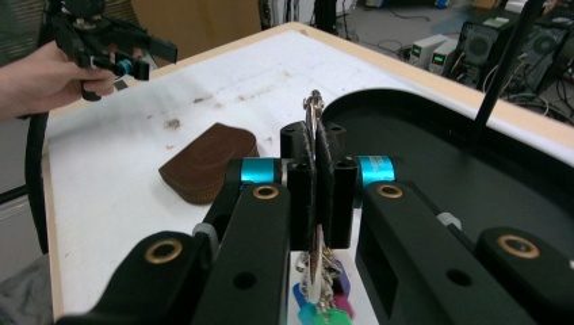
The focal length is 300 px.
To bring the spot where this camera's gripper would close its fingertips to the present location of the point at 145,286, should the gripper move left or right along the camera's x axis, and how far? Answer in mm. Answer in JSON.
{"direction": "left", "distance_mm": 33}

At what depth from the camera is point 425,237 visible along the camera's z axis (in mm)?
59

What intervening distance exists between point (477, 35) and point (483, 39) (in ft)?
0.119

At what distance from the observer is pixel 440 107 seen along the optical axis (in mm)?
353

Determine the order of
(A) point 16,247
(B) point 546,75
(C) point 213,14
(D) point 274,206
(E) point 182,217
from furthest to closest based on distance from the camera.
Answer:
(C) point 213,14 → (B) point 546,75 → (A) point 16,247 → (E) point 182,217 → (D) point 274,206

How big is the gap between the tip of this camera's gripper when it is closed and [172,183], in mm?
244

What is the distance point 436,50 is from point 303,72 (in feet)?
4.549

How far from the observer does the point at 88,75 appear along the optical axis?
1.197 feet

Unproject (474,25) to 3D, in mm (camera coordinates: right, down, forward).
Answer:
(841, -614, 1308)

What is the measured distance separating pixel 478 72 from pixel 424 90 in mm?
1216

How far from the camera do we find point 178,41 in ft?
5.926

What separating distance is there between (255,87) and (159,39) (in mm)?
159

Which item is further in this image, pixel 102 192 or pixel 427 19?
pixel 427 19

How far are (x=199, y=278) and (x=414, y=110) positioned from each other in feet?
1.259

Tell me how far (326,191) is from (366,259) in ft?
0.071

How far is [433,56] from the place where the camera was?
5.212 feet

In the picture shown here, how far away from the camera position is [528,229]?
25.9 centimetres

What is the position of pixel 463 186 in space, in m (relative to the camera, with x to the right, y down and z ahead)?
(0.182, 0.025, 0.301)

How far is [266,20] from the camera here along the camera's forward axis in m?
2.049

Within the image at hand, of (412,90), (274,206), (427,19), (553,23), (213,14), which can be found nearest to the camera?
(274,206)

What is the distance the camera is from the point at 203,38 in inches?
73.47

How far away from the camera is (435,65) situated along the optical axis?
63.04 inches

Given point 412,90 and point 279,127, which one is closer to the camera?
point 279,127

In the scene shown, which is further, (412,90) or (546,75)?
(546,75)

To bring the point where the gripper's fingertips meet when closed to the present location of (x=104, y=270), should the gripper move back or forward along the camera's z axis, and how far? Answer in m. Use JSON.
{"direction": "forward", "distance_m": 0.163}

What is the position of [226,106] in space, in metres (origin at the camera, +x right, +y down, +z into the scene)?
(-0.094, -0.087, 0.460)

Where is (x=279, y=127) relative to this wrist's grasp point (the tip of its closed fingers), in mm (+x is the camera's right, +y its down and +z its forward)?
(-19, -53, 292)
